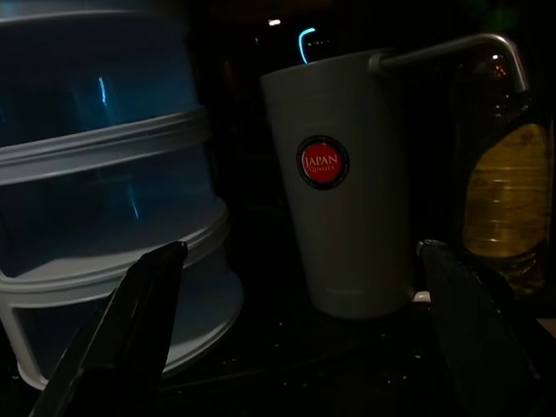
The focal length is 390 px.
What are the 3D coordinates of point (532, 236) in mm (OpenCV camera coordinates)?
(234, 26, 367)

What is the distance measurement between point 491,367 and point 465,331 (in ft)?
0.035

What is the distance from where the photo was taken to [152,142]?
291 mm

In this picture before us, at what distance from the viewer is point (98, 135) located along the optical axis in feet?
0.889

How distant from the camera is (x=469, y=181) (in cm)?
37.2

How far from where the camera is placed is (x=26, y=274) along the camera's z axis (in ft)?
1.012

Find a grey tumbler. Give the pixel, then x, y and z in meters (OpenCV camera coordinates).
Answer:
(344, 176), at (0.054, -0.027, 0.322)

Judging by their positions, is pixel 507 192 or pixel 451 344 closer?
pixel 451 344

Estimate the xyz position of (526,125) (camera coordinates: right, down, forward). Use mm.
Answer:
(213, -71, 338)

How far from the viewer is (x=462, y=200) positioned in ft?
1.250

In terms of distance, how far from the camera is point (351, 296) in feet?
1.206

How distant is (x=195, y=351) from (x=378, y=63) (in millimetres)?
282

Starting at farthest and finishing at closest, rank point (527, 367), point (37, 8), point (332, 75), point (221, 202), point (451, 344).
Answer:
point (221, 202) → point (332, 75) → point (37, 8) → point (451, 344) → point (527, 367)

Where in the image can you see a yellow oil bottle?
[504,195]

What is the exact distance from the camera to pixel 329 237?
350 mm

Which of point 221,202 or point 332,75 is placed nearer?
point 332,75

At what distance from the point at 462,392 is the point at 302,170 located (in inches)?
10.22

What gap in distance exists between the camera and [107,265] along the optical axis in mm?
304

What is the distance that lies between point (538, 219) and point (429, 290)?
0.321 meters
